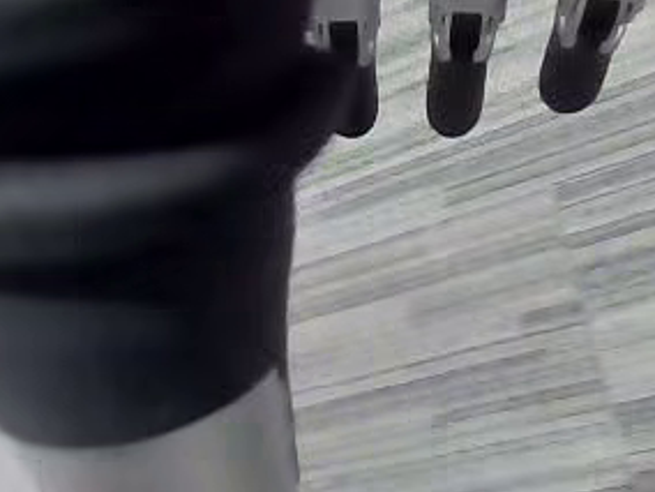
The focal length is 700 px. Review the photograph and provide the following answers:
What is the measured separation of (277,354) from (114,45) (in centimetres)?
3.4

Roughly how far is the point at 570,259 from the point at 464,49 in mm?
513

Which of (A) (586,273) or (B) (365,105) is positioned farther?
(A) (586,273)

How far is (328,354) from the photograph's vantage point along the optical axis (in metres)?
0.73

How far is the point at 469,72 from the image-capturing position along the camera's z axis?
184 mm

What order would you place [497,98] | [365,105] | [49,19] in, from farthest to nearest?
[497,98] > [365,105] > [49,19]

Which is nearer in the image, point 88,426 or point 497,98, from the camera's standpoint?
point 88,426

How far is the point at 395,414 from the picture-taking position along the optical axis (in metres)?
0.67

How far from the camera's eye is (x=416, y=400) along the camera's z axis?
66.5 cm

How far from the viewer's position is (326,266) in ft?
2.53

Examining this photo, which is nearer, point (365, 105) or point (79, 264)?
point (79, 264)

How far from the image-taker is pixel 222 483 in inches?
2.34

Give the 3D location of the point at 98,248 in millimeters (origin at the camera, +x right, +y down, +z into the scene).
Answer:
(-16, 0, 49)

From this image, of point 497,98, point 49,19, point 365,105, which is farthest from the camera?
point 497,98

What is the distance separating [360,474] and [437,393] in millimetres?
110

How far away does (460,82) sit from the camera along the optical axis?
18.4cm

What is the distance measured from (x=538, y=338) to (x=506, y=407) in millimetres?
70

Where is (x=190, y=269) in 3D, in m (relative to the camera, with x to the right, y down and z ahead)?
(-0.010, 0.002, 0.051)

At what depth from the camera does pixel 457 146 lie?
744mm

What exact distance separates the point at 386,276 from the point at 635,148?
269 millimetres

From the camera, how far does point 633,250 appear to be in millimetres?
616

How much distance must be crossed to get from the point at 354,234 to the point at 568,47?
0.62 metres

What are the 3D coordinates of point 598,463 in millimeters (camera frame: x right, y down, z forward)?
(228, 182, 567)
